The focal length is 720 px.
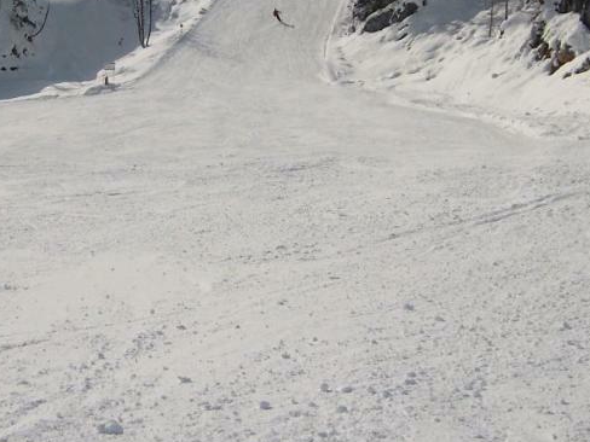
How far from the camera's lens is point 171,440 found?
3939 millimetres

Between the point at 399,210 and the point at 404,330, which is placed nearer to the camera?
the point at 404,330

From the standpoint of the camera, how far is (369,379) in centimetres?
475

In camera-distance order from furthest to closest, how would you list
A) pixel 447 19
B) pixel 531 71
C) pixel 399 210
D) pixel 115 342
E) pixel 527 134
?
pixel 447 19
pixel 531 71
pixel 527 134
pixel 399 210
pixel 115 342

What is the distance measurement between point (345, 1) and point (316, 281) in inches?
2022

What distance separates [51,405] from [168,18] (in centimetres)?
5224

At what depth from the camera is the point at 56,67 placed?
150 ft

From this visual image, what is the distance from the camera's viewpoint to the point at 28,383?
14.5ft

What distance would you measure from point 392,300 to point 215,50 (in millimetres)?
41009

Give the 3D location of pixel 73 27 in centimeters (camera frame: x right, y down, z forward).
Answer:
(-1573, -1376, 4813)

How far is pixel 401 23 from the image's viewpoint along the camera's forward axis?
43.5 meters

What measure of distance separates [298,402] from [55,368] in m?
1.57

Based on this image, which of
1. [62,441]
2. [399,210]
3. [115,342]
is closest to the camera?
[62,441]

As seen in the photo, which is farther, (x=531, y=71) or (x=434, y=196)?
(x=531, y=71)

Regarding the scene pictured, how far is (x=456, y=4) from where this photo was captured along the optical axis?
42.7 m

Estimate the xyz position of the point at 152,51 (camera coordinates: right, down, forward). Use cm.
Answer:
(-932, -1115, 4530)

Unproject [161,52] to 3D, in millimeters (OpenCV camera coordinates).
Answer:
(-8586, -10840, 44425)

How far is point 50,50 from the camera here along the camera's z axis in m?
46.0

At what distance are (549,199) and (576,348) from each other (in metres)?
4.19

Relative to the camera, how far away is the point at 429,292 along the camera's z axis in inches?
247

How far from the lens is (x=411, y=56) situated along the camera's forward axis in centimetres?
4055

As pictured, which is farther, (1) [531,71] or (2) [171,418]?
(1) [531,71]

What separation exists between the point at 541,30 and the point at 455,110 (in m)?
6.02
